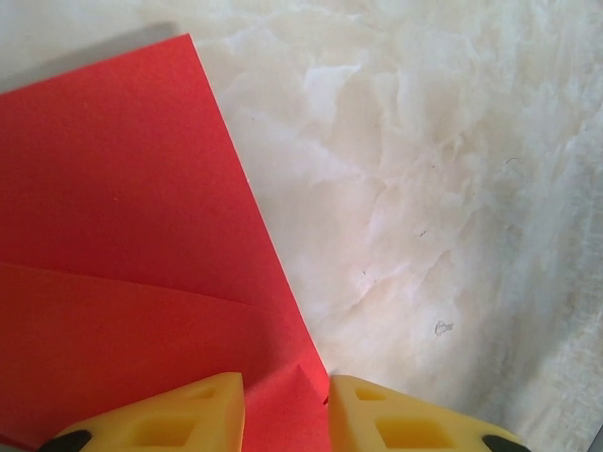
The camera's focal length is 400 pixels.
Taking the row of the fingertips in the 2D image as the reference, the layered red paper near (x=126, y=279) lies above it.
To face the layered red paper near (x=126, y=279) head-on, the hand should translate 3 cm to the left and 3 cm up.
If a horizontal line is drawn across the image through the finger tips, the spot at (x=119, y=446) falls below it.
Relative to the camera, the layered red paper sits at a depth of 7 cm.
